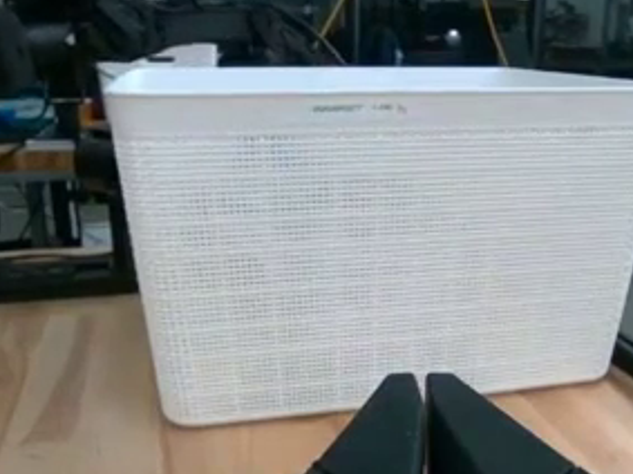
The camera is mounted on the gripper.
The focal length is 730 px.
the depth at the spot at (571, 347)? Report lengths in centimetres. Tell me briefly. 51.6 centimeters or so.
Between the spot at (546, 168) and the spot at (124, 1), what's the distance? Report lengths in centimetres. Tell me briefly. Estimated: 42.4 centimeters.
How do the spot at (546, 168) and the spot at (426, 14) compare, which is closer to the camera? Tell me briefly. The spot at (546, 168), I think.
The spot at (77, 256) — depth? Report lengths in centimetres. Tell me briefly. Around 80.2 centimeters.
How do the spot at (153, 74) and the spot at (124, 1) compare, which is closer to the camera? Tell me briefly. Closer: the spot at (153, 74)
